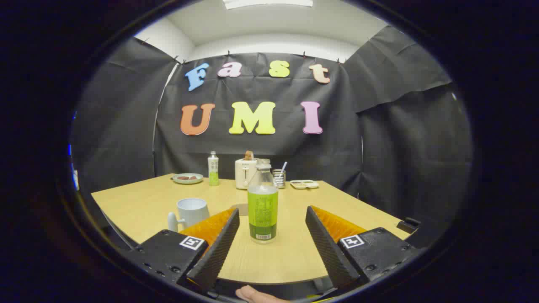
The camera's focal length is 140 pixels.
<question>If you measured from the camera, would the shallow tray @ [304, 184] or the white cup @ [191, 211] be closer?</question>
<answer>white cup</answer>
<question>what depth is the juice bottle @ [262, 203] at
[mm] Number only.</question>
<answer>236</answer>
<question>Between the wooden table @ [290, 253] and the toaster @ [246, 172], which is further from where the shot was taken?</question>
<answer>toaster</answer>
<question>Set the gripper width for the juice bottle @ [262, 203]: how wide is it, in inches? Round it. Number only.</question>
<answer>2</answer>
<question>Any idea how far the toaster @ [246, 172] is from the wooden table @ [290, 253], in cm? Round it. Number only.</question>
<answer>52</answer>
